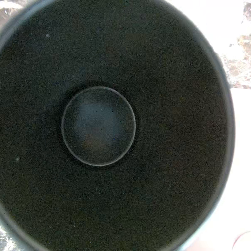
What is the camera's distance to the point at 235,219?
221mm

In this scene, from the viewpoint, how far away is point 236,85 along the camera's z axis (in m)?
0.214

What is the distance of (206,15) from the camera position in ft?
0.617

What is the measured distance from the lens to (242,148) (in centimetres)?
21.8

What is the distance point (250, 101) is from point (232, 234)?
0.173m

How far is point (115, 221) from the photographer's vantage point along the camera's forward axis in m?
0.065

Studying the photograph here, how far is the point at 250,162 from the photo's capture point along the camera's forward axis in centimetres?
22.4

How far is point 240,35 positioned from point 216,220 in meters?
0.234

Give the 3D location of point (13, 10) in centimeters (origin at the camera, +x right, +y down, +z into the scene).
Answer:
(-11.5, -11.1, 12.8)

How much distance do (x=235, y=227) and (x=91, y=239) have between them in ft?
0.805

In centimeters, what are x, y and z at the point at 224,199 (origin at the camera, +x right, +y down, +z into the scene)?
(13.1, 9.4, 21.4)

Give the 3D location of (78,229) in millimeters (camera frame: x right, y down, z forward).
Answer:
(-20, 41, 56)

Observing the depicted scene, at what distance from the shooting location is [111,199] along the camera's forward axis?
0.082 meters

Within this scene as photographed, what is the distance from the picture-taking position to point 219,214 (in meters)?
0.213

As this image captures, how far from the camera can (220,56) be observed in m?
0.204

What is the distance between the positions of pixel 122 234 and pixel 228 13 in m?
0.260
